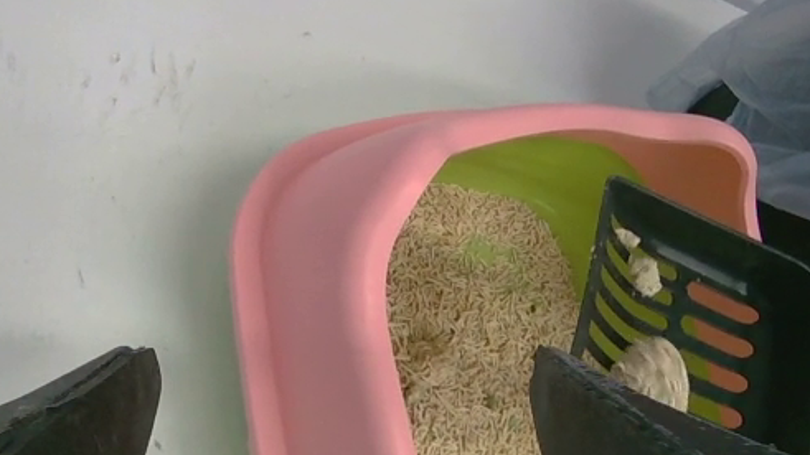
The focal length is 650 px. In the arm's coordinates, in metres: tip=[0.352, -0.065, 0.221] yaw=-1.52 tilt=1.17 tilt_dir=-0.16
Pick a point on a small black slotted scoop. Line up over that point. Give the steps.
Small black slotted scoop: pixel (739, 307)
Going straight down, the gripper lands at: (169, 405)
Offset right in the image ≈ 0.202 m
Offset up in the image ≈ 0.038 m
Image right, in the arm's axes = (cos(yaw), sin(yaw)) = (cos(-1.52), sin(-1.52)) = (0.051, -0.999)
Image up, in the arm's axes = (-sin(yaw), cos(yaw)) = (0.999, 0.051)
Move = offset right * image right + offset up * image up = 0.202 * (0.051, -0.999) + 0.038 * (0.999, 0.051) = (0.048, -0.200) m
New position = tip + move = (0.352, -0.065) + (0.048, -0.200) = (0.400, -0.265) m
Distance to move = sqrt(0.048^2 + (-0.200)^2) = 0.206 m
Lined up already (within 0.02 m)? 0.206 >= 0.02, so no
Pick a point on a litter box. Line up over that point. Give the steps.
Litter box: pixel (325, 210)
Going straight down, the gripper lands at: (169, 405)
Offset right in the image ≈ 0.028 m
Offset up in the image ≈ 0.067 m
Image right, in the arm's axes = (cos(yaw), sin(yaw)) = (cos(-1.52), sin(-1.52)) = (0.051, -0.999)
Image up, in the arm's axes = (-sin(yaw), cos(yaw)) = (0.999, 0.051)
Move = offset right * image right + offset up * image up = 0.028 * (0.051, -0.999) + 0.067 * (0.999, 0.051) = (0.068, -0.025) m
New position = tip + move = (0.352, -0.065) + (0.068, -0.025) = (0.420, -0.090) m
Distance to move = sqrt(0.068^2 + (-0.025)^2) = 0.072 m
Lined up already (within 0.02 m)? 0.072 >= 0.02, so no
